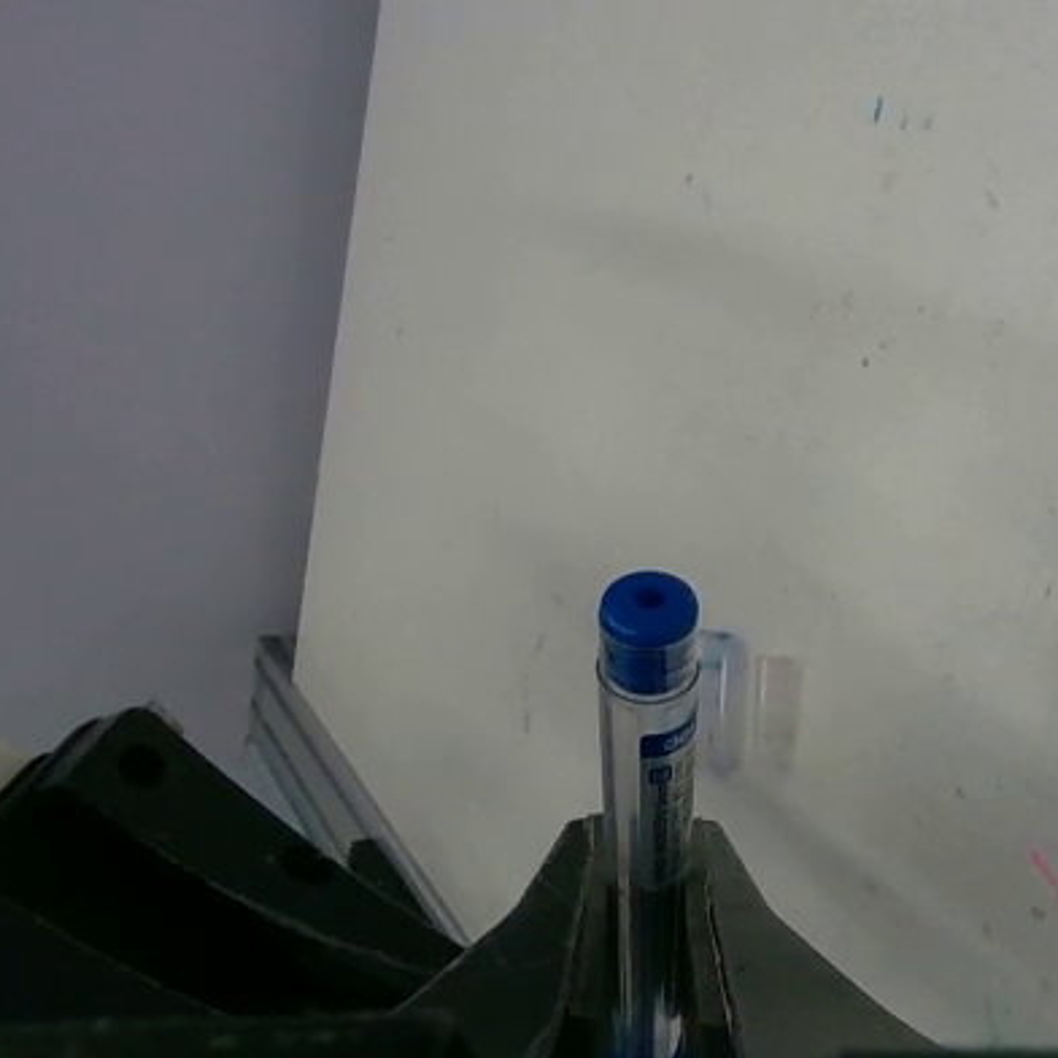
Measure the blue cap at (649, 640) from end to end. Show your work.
Physical size: about 1.1 cm
Edges: (649, 573), (649, 694)
Size in the image = 694 - 573 = 121 px
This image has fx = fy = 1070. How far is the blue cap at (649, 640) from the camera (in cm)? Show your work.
Depth = focal length * physical size / size in the image = 1070 * 1.1 / 121 = 9.7 cm
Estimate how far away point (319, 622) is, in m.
0.61
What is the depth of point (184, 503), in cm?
61.5
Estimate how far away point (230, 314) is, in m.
0.58
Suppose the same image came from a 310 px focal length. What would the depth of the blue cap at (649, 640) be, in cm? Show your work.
Depth = focal length * physical size / size in the image = 310 * 1.1 / 121 = 2.8 cm
